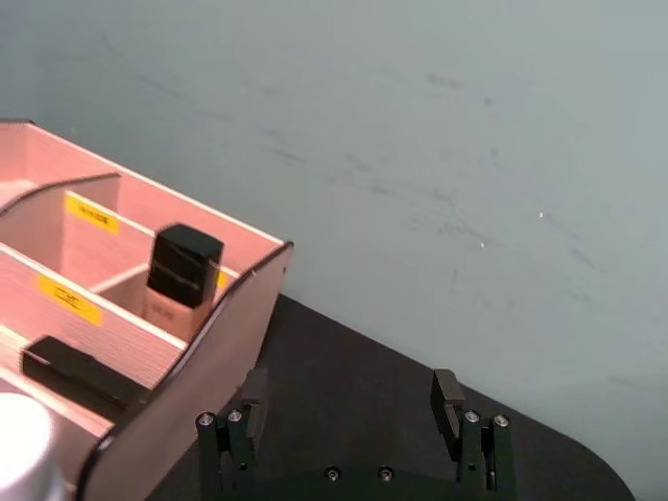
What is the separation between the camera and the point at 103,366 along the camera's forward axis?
0.252m

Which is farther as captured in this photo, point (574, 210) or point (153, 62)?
point (153, 62)

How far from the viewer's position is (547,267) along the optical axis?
411 mm

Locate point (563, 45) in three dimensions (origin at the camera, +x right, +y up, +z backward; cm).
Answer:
(20.0, 17.8, -35.1)

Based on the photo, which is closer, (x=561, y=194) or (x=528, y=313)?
(x=561, y=194)

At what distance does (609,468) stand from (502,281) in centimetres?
21.3

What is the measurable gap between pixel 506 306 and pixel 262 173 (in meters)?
0.311

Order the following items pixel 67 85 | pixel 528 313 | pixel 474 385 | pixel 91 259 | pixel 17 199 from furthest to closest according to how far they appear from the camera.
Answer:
pixel 67 85, pixel 474 385, pixel 528 313, pixel 91 259, pixel 17 199

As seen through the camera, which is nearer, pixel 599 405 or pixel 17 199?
pixel 17 199

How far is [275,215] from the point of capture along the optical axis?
49.6cm

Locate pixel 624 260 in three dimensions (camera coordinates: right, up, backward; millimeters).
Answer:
(278, -9, -386)

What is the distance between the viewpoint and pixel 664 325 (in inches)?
15.41

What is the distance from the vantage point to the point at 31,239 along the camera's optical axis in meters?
0.293

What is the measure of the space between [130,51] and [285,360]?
1.349 feet

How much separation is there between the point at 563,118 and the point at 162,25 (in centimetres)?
43.9

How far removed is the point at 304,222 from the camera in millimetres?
486

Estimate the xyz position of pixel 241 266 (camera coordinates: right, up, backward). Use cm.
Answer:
(-7.3, -1.3, -33.6)

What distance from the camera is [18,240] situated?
28.2 cm

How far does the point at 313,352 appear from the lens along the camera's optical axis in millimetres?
427

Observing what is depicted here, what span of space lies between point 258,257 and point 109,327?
0.120 metres

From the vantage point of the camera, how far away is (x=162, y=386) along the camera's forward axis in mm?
210

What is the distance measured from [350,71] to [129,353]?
0.330m

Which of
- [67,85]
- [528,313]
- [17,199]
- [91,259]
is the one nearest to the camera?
[17,199]
